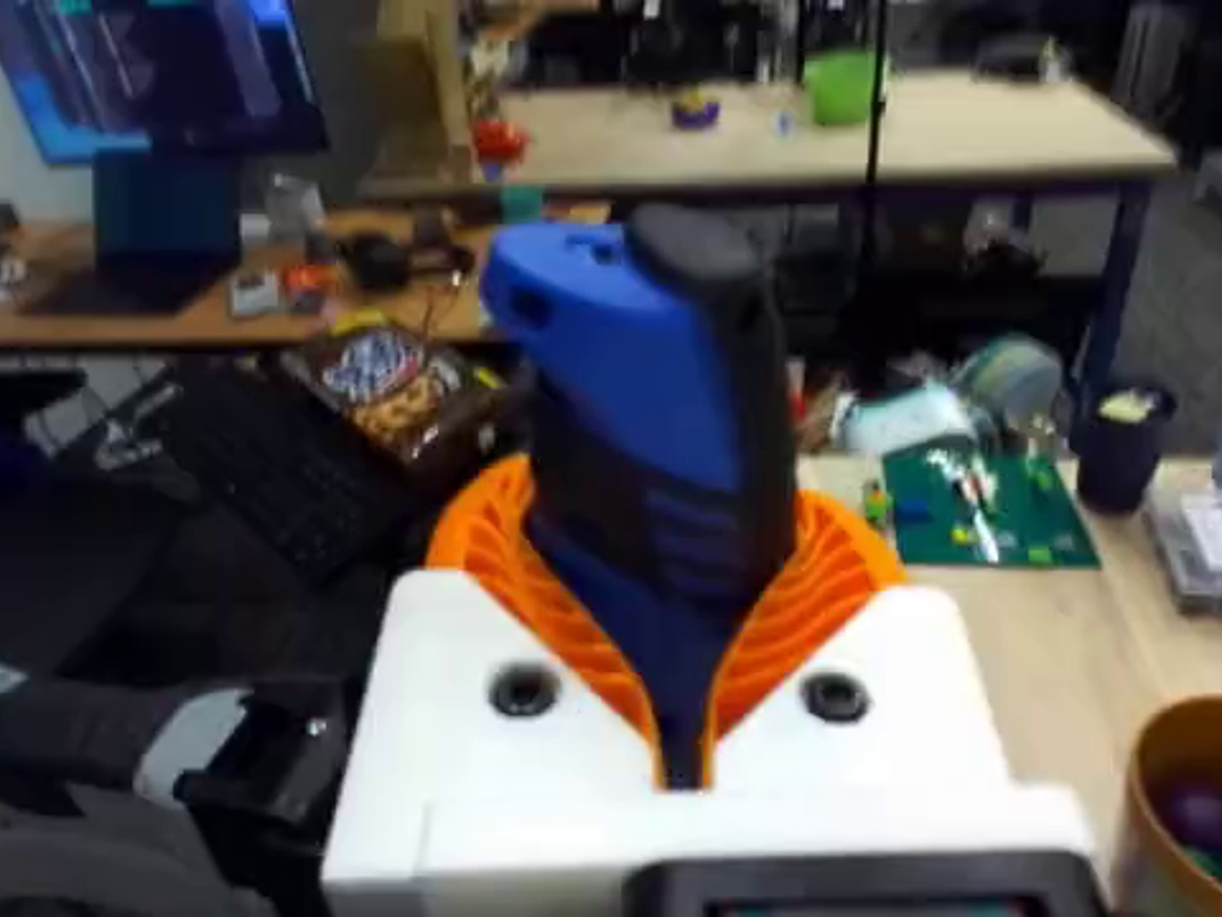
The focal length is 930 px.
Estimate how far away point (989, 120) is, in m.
2.377
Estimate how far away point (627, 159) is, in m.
2.377
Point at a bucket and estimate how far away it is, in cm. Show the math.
Location: (841, 72)
Edge pixels: (840, 52), (840, 123)
Apparent size = 123 - 52 = 71 px
Actual size ≈ 18.1 cm
Depth = focal length · actual size / apparent size = 930 · 18.1 / 71 = 237.1 cm
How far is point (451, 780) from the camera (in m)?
0.124
